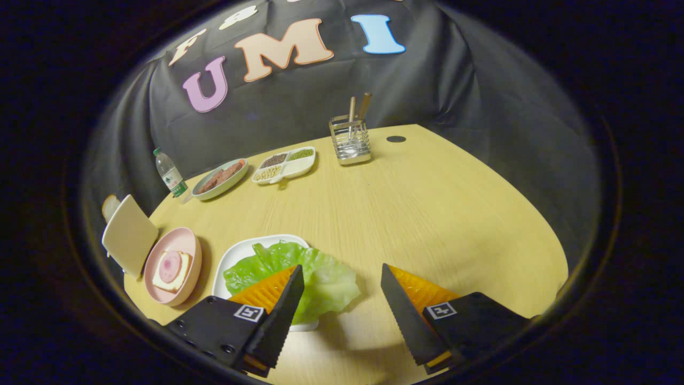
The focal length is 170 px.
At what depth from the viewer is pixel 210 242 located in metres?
0.251

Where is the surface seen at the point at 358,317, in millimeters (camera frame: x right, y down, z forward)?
(12, 130, 131)

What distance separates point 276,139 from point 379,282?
73.5cm

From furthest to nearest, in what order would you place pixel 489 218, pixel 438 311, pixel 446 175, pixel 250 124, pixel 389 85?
pixel 250 124
pixel 389 85
pixel 446 175
pixel 489 218
pixel 438 311

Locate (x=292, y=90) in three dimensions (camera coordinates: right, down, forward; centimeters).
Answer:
(-21.5, -49.8, 54.2)

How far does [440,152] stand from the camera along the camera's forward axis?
358 mm

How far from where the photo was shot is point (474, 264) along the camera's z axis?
0.144 meters

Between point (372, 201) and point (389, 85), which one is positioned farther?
point (389, 85)

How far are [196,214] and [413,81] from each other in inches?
34.47

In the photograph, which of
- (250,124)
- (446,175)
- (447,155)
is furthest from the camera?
(250,124)

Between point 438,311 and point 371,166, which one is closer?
point 438,311

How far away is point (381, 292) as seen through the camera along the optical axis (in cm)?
15.1

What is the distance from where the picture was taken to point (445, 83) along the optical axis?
460 millimetres

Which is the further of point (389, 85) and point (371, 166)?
point (389, 85)

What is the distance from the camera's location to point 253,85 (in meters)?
0.499

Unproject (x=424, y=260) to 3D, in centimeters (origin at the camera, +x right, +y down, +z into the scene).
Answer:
(8.6, 7.7, 17.0)

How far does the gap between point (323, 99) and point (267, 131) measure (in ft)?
0.924

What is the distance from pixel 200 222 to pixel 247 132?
1.731ft

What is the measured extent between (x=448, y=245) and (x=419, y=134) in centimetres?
42.9

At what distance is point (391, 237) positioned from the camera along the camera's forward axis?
0.209m

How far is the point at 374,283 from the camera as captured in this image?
16.1 cm

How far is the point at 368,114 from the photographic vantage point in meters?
0.606

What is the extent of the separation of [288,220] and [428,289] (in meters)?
0.234
